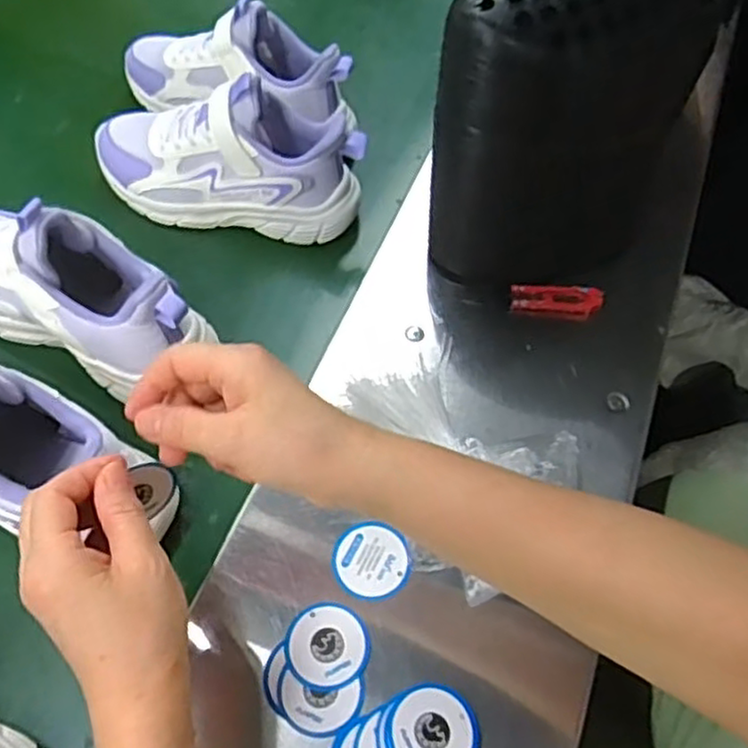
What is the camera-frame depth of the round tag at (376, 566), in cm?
44.7
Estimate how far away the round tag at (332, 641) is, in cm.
41.8
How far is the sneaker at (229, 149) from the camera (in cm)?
58.2
